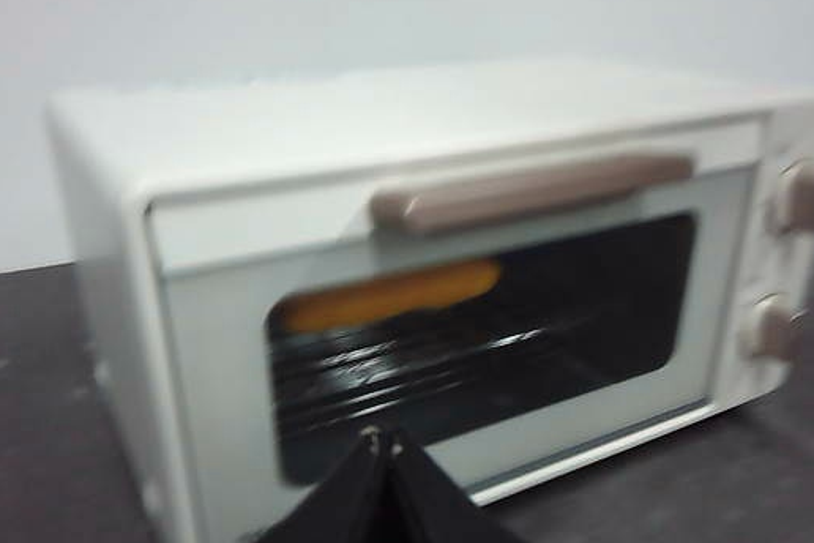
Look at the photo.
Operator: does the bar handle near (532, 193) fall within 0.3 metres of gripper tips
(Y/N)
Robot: Y
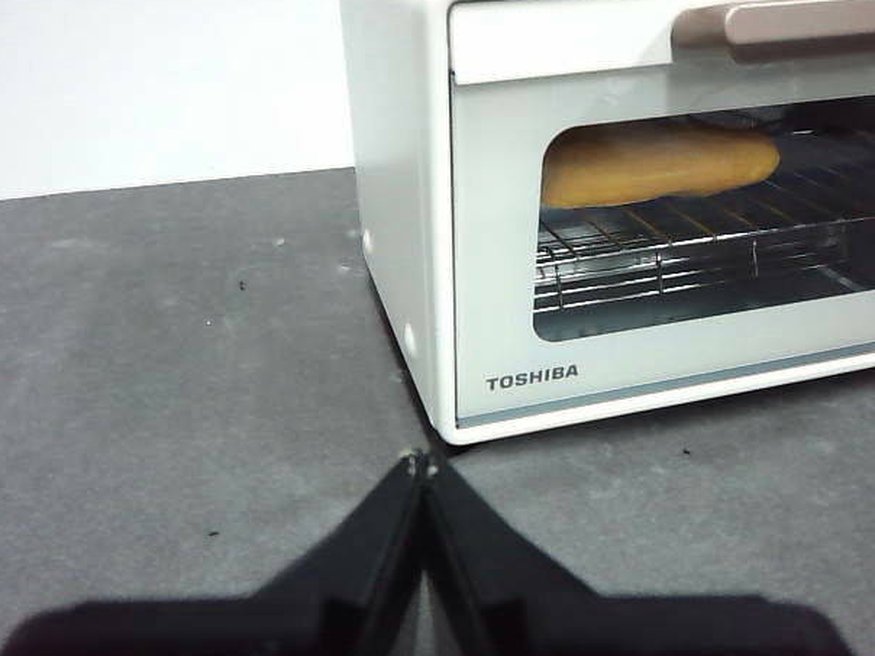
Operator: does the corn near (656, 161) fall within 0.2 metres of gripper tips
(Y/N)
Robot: N
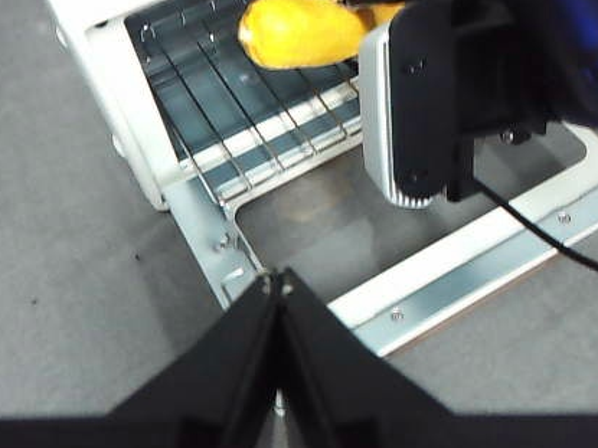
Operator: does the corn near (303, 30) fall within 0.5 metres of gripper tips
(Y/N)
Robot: Y
